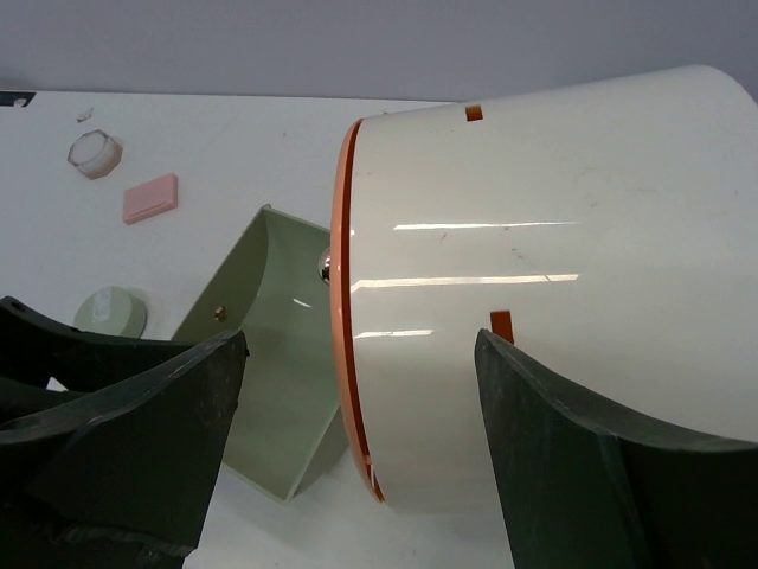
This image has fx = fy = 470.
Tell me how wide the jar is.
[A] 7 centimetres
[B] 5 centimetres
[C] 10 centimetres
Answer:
A
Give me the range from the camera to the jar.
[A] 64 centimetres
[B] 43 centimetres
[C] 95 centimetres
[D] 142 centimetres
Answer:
A
